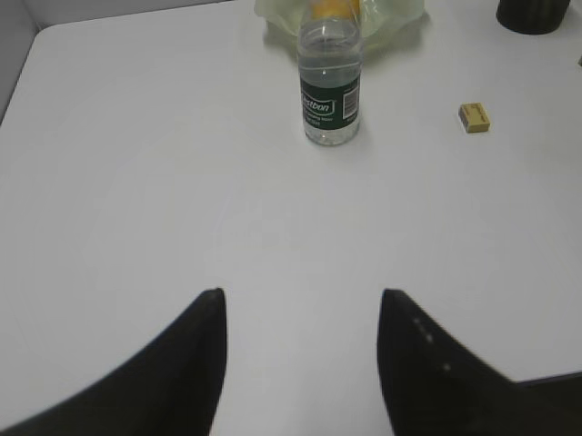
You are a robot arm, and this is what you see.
Q1. For an observer opposite the camera and looking at it, does the eraser located at (471, 113) appear to the left of the bottle located at (330, 38)?
A1. yes

Q2. Does the eraser located at (471, 113) sit sideways between the bottle located at (330, 38) and the image's right edge?
A2. yes

